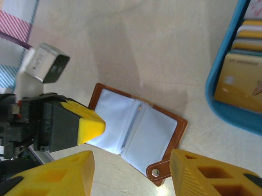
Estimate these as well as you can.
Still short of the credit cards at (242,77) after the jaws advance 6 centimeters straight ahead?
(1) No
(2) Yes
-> 2
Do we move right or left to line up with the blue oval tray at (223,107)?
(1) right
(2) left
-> 1
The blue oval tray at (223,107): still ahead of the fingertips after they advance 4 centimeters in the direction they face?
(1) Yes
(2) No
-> 1
